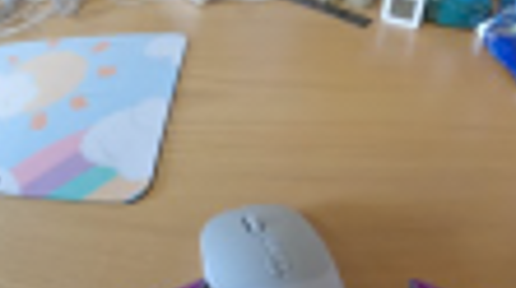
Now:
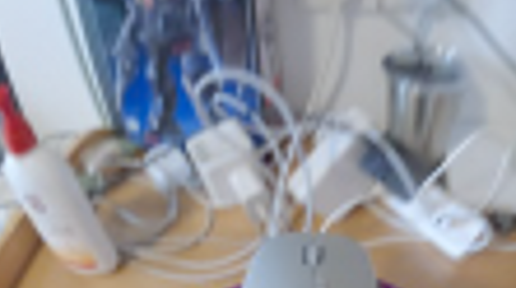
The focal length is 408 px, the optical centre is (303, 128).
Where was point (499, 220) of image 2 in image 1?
out of view
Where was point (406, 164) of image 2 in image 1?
out of view
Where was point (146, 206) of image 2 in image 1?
out of view
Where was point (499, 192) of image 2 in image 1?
out of view
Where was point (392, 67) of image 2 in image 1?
out of view
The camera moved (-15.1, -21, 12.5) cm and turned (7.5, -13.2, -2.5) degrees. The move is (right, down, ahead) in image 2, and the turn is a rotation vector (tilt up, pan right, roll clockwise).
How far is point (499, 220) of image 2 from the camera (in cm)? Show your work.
Same point in image 1: out of view, so can't triangulate
Depth by eye ≈ 36.7 cm
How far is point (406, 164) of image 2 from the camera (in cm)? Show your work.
Same point in image 1: out of view, so can't triangulate
Depth by eye ≈ 34.0 cm
